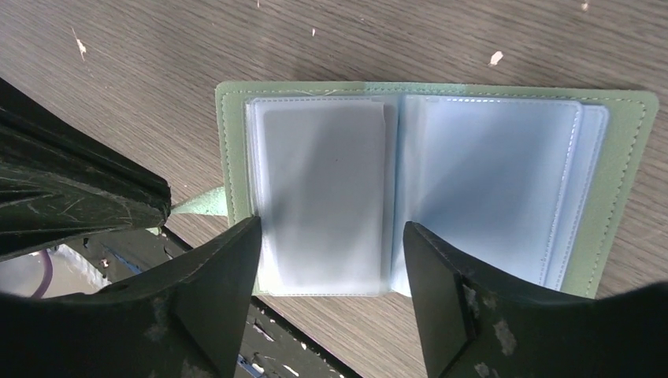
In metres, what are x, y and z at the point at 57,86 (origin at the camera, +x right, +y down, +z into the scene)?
(-0.229, -0.086, 0.277)

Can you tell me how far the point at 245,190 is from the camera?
5.74 inches

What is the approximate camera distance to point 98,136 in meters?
0.27

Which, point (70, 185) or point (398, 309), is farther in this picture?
point (398, 309)

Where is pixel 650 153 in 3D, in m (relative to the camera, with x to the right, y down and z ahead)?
(0.107, -0.012, 0.115)

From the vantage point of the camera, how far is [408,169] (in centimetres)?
14.1

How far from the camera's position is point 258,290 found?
16.4 cm

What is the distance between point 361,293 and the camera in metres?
0.16

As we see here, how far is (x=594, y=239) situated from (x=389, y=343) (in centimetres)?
11.6

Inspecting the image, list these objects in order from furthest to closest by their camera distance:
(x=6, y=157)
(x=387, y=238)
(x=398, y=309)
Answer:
(x=398, y=309) > (x=387, y=238) > (x=6, y=157)

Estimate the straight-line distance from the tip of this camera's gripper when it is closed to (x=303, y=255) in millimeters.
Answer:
17

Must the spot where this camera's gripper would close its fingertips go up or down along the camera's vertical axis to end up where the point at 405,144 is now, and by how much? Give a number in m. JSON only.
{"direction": "up", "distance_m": 0.036}

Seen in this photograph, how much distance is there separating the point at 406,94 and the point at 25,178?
131 mm

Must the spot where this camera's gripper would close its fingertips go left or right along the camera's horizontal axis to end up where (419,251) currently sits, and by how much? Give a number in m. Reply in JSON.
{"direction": "right", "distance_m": 0.032}

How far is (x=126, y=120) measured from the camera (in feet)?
0.81

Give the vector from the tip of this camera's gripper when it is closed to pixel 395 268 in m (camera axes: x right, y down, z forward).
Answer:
(0.030, 0.019, 0.007)

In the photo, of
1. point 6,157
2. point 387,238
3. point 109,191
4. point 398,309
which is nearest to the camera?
point 6,157

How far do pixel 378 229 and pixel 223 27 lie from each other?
0.14m

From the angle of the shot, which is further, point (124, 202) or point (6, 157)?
point (124, 202)

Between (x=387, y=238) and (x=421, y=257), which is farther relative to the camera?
(x=387, y=238)

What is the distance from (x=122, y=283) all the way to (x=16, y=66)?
0.34 meters

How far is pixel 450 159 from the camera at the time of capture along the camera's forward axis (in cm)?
13.5

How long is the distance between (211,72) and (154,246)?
161mm

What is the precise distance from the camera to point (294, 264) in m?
0.15

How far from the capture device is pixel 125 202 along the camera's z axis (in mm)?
122

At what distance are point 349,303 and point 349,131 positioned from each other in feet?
0.36

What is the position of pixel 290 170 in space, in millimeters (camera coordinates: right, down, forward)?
(-19, -8, 139)
